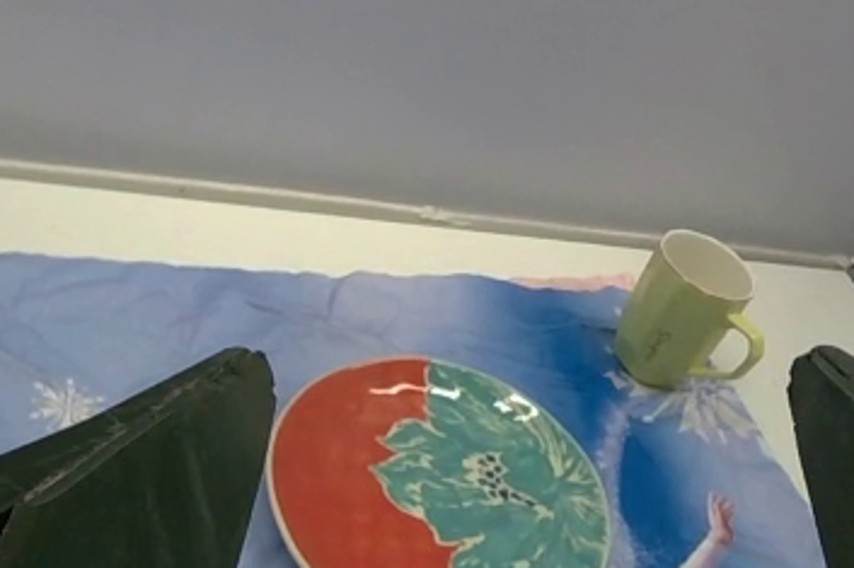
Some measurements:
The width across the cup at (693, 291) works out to 10.4 centimetres.
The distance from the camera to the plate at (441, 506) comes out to 57.5 centimetres.
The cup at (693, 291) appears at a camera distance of 70.1 centimetres.
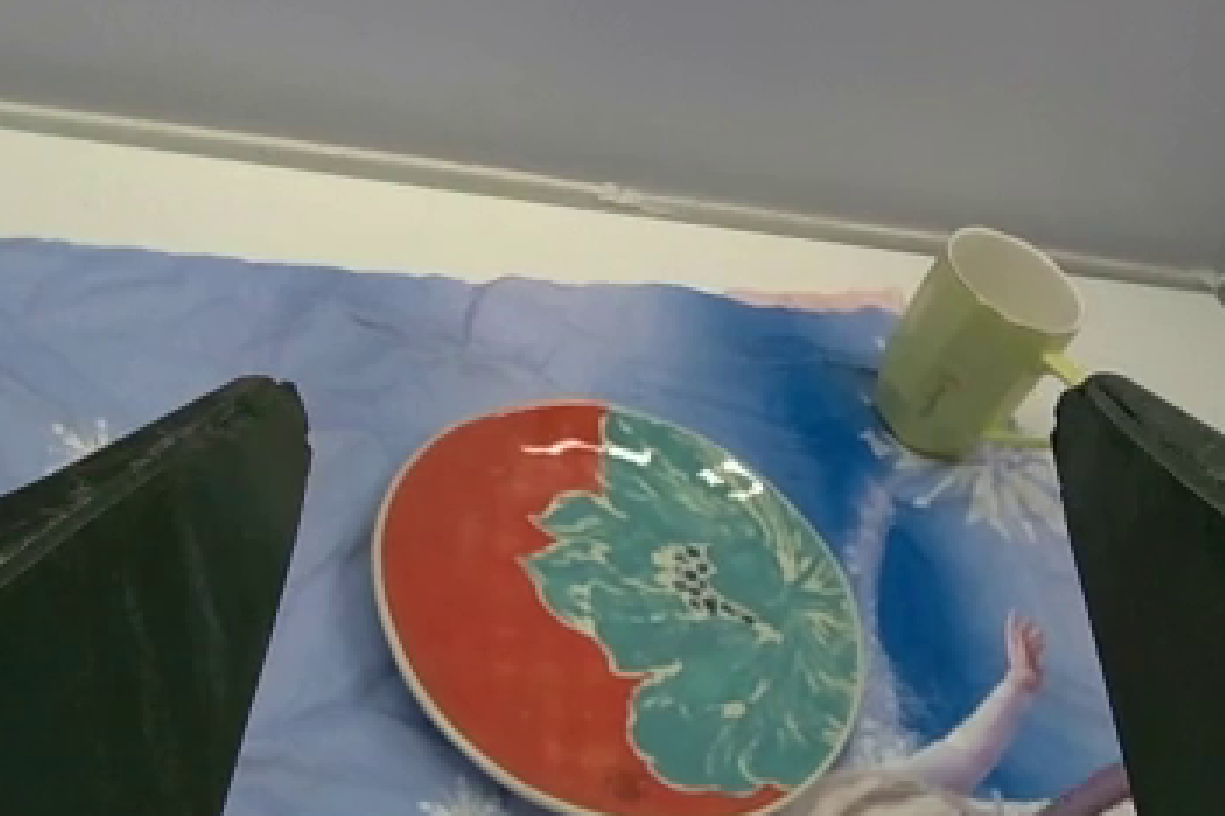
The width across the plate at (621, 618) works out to 21.1 centimetres.
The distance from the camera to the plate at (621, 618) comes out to 57.8 centimetres.
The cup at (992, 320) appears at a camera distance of 69.6 centimetres.
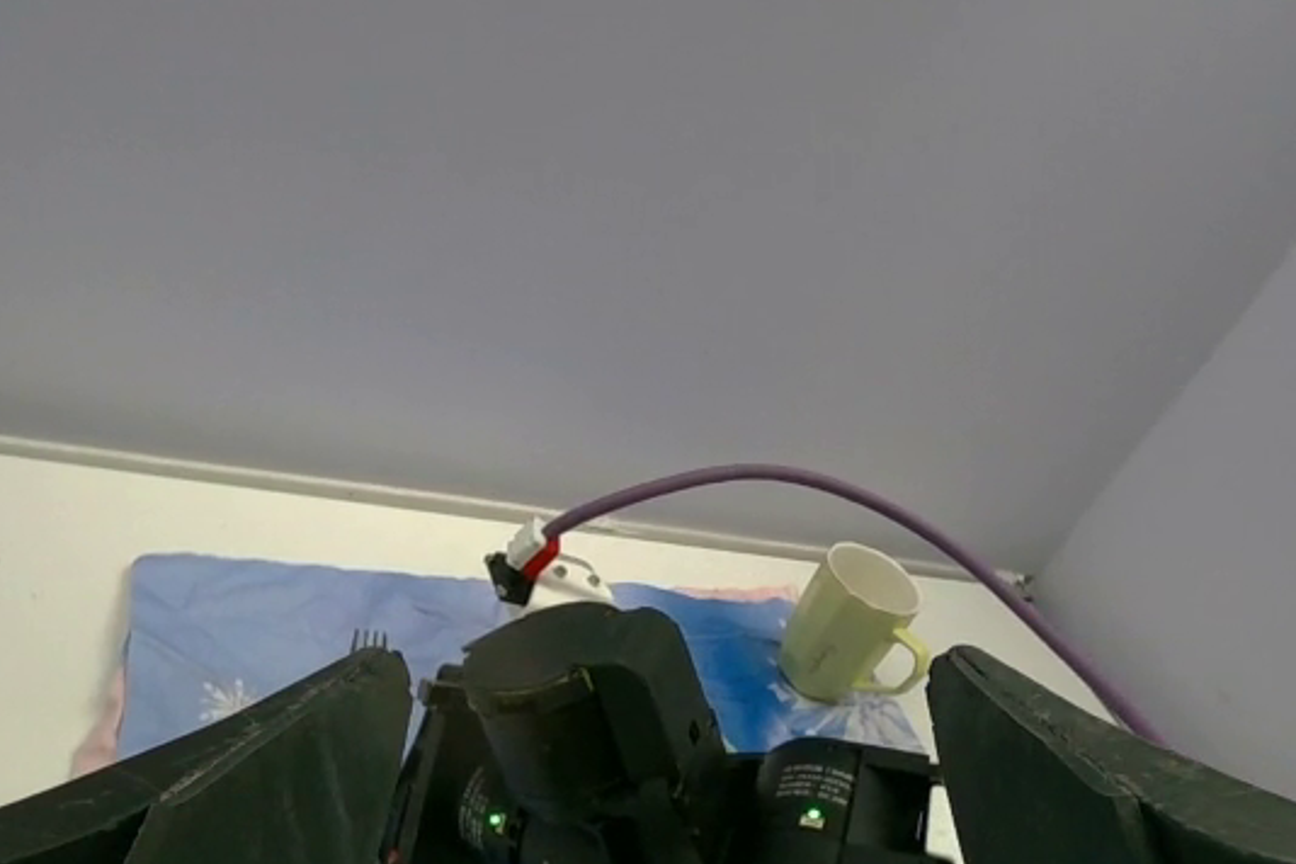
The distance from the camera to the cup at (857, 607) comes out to 70.1 centimetres.
